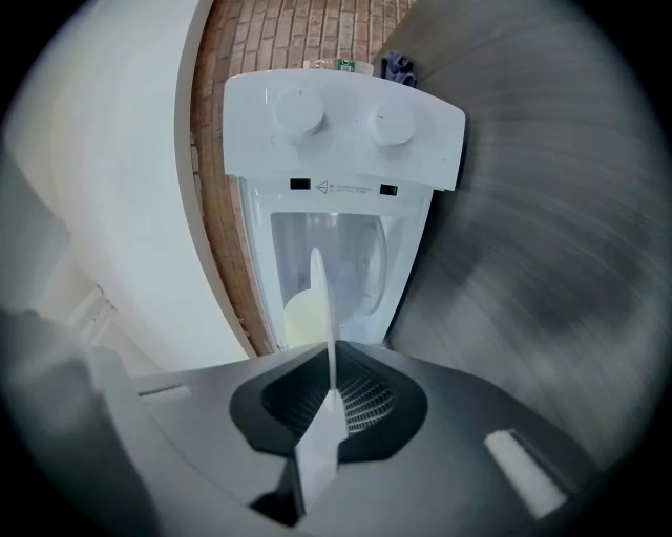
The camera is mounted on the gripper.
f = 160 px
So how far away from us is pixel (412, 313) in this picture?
Close to 26.1 cm.
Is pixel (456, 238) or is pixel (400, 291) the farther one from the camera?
Looks like pixel (400, 291).
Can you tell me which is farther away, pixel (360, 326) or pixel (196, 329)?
pixel (196, 329)
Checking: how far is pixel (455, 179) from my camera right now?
Roughly 14.1 cm from the viewpoint.
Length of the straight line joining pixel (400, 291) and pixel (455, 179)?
Roughly 18.9 cm.
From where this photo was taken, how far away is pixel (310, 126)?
It's 10.2 cm away.
